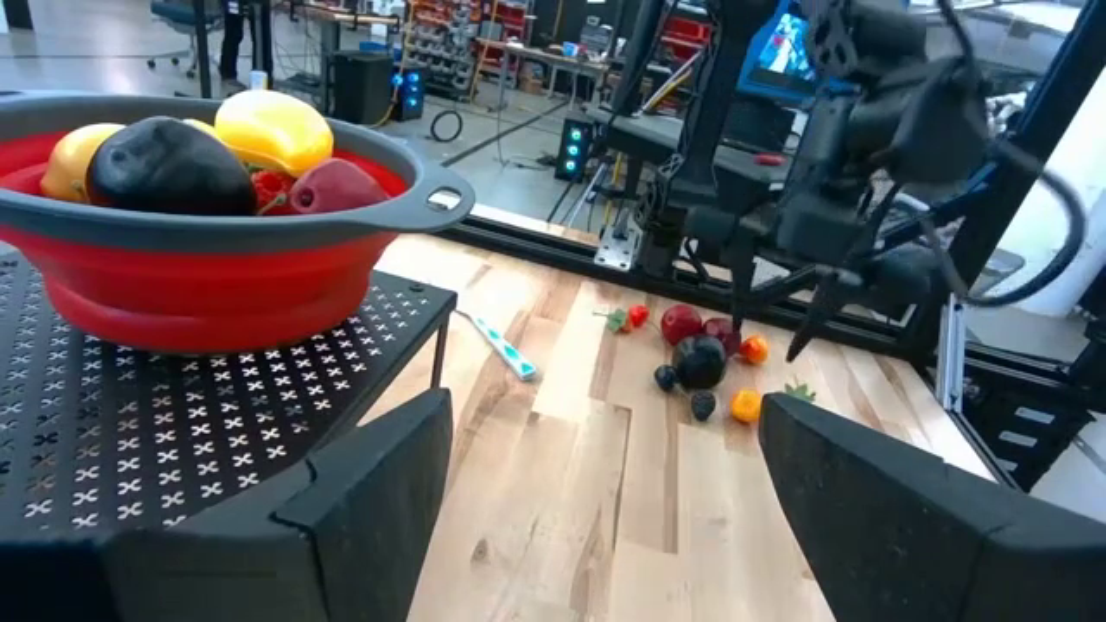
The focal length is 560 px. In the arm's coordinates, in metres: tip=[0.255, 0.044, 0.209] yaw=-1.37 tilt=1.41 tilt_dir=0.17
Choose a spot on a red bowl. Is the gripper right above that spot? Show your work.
Red bowl: pixel (175, 284)
Going straight down, the gripper lands: below the picture
Error right in the picture ~ -0.139 m
Error up in the picture ~ 0.089 m
Picture right, in the arm's axes = (cos(yaw), sin(yaw)) = (cos(-1.37), sin(-1.37)) = (0.199, -0.980)
Picture up, in the arm's axes = (-sin(yaw), cos(yaw)) = (0.980, 0.199)
Move = error right * picture right + error up * picture up = -0.139 * (0.199, -0.980) + 0.089 * (0.980, 0.199) = (0.060, 0.154) m
Target = tip + move = (0.255, 0.044) + (0.060, 0.154) = (0.315, 0.198) m
Length of the move = sqrt(0.060**2 + 0.154**2) = 0.165 m
Lined up (within 0.02 m)? 0.165 >= 0.02, so no
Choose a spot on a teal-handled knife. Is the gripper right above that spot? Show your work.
Teal-handled knife: pixel (512, 356)
Going straight down, the gripper lands: below the picture
Error right in the picture ~ -0.013 m
Error up in the picture ~ 0.334 m
Picture right, in the arm's axes = (cos(yaw), sin(yaw)) = (cos(-1.37), sin(-1.37)) = (0.199, -0.980)
Picture up, in the arm's axes = (-sin(yaw), cos(yaw)) = (0.980, 0.199)
Move = error right * picture right + error up * picture up = -0.013 * (0.199, -0.980) + 0.334 * (0.980, 0.199) = (0.325, 0.079) m
Target = tip + move = (0.255, 0.044) + (0.325, 0.079) = (0.580, 0.123) m
Length of the move = sqrt(0.325**2 + 0.079**2) = 0.334 m
Lined up (within 0.02 m)? 0.334 >= 0.02, so no
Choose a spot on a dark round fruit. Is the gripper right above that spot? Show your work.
Dark round fruit: pixel (666, 374)
Going straight down, the gripper lands: below the picture
Error right in the picture ~ 0.127 m
Error up in the picture ~ 0.335 m
Picture right, in the arm's axes = (cos(yaw), sin(yaw)) = (cos(-1.37), sin(-1.37)) = (0.199, -0.980)
Picture up, in the arm's axes = (-sin(yaw), cos(yaw)) = (0.980, 0.199)
Move = error right * picture right + error up * picture up = 0.127 * (0.199, -0.980) + 0.335 * (0.980, 0.199) = (0.354, -0.058) m
Target = tip + move = (0.255, 0.044) + (0.354, -0.058) = (0.609, -0.014) m
Length of the move = sqrt(0.354**2 + (-0.058)**2) = 0.359 m
Lined up (within 0.02 m)? 0.359 >= 0.02, so no
